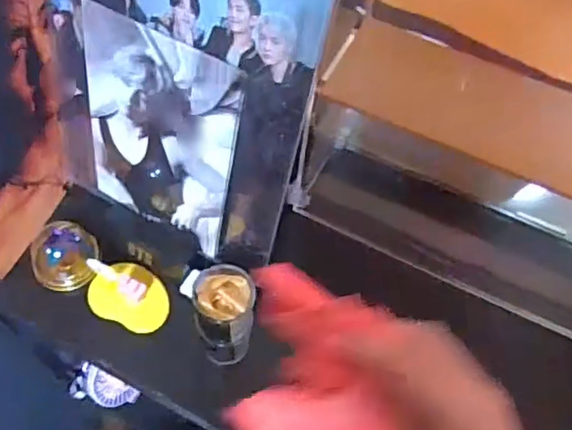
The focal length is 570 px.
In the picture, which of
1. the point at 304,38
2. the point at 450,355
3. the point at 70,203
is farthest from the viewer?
the point at 70,203

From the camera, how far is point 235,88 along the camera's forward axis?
429mm

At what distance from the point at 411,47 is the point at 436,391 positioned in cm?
35.1

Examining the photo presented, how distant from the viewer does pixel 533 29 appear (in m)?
0.490

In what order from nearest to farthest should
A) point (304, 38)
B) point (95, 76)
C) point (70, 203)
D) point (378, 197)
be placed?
point (304, 38) → point (95, 76) → point (70, 203) → point (378, 197)

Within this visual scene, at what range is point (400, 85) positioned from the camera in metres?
0.568

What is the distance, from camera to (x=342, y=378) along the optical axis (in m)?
0.318

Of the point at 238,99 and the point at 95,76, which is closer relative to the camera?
the point at 238,99

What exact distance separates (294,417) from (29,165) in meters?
0.365

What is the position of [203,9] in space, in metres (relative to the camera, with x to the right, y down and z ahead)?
(-0.059, -0.145, 0.408)

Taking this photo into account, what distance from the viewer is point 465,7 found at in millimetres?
506

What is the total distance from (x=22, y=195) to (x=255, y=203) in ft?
0.766

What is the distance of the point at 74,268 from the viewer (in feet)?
1.886

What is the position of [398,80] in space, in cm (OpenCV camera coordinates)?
(10.7, -12.9, 56.6)

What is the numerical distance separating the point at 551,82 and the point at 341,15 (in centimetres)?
18.9

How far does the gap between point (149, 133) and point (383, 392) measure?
1.009ft

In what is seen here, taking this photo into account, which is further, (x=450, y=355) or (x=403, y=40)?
(x=403, y=40)

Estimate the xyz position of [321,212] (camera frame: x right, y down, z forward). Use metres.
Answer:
(0.044, -0.003, 0.737)

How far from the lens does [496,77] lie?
1.751ft

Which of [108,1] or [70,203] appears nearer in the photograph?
[108,1]

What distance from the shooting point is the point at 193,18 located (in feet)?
1.366

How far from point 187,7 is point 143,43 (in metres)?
0.052

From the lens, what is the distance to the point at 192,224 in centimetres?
54.7
